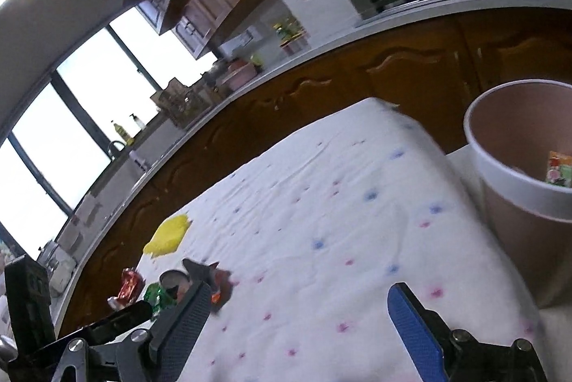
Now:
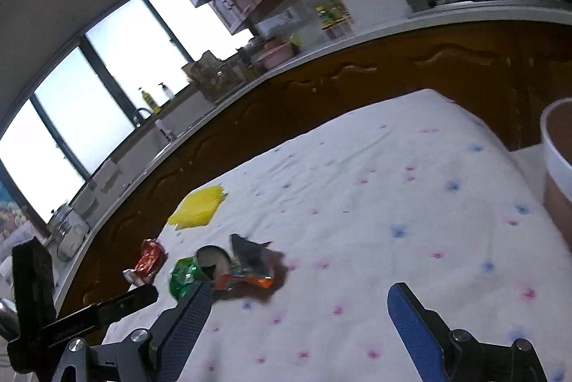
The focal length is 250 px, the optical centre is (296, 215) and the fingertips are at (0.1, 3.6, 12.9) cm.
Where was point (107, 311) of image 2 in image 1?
[101, 331]
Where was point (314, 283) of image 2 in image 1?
[251, 295]
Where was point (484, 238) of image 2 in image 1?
[394, 242]
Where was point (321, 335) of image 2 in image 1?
[254, 338]
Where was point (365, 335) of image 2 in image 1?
[287, 336]
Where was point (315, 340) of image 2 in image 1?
[250, 342]
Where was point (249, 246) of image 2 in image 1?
[201, 268]
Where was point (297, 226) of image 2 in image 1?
[242, 246]
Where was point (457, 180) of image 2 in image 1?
[375, 189]
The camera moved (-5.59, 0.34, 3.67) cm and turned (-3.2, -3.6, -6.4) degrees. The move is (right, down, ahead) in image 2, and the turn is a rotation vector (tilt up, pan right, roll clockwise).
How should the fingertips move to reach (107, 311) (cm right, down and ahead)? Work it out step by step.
Match in image 1: (101, 331)
Lens distortion: too large to triangulate
Estimated depth ≈ 15.0 cm
Right of the camera ≈ -15.6 cm
Down from the camera ≈ 7.9 cm
Offset = (right, down, depth) - fingertips = (-15.6, 7.9, 15.0) - (0.1, 3.6, 12.9) = (-15.7, 4.3, 2.1) cm
Would closing now pinch that exact spot? no
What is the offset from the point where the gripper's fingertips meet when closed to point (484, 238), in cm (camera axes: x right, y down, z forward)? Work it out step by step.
Match in image 1: (394, 242)
Lens distortion: too large to triangulate
Estimated depth ≈ 15.3 cm
Right of the camera ≈ 14.6 cm
Down from the camera ≈ 1.8 cm
Offset = (right, down, depth) - fingertips = (14.6, 1.8, 15.3) - (0.1, 3.6, 12.9) = (14.5, -1.8, 2.4) cm
Would closing now pinch that exact spot? no
